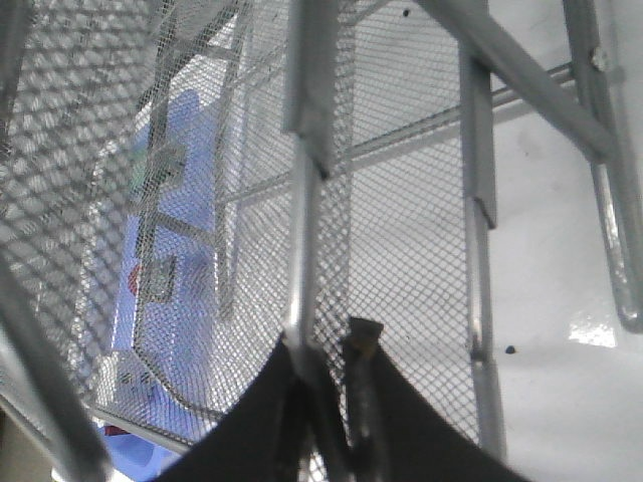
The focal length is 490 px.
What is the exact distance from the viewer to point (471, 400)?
17.9cm

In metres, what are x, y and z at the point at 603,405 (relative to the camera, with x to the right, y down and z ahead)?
(0.086, 0.054, 0.154)

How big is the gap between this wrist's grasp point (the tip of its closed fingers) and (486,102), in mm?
80

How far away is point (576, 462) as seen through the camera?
158mm

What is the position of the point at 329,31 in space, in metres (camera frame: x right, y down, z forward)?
(0.001, -0.043, 0.106)

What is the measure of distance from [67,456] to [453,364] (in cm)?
14.6

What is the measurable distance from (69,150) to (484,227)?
14.9 centimetres

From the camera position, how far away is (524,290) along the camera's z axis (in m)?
0.179

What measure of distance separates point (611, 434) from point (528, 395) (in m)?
0.027

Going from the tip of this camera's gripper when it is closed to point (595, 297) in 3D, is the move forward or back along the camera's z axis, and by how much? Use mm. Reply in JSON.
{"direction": "forward", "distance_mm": 43}

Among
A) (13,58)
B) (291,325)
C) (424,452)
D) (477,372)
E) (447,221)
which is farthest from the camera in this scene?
(447,221)

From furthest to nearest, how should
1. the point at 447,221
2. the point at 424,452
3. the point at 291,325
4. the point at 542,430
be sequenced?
the point at 447,221
the point at 542,430
the point at 291,325
the point at 424,452

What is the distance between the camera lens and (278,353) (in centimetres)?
9.8

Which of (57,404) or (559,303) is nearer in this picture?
(57,404)

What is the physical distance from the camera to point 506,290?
0.603 feet

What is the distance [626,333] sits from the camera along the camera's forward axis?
0.152m

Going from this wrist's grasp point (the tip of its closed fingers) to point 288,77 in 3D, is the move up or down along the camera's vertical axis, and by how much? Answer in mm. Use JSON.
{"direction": "up", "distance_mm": 64}

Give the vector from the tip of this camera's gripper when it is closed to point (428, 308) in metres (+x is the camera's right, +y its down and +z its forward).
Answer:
(0.042, 0.001, 0.086)

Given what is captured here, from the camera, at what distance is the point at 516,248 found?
183mm

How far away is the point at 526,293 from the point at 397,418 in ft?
0.389

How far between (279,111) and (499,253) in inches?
5.92

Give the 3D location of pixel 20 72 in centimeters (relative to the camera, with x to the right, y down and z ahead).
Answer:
(-9.2, -4.8, 15.0)

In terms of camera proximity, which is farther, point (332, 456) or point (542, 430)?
point (542, 430)

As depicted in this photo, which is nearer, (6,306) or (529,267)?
(6,306)

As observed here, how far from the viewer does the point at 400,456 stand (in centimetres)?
6.7

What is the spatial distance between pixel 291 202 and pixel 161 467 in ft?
1.060

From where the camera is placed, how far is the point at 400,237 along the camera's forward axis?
0.219m
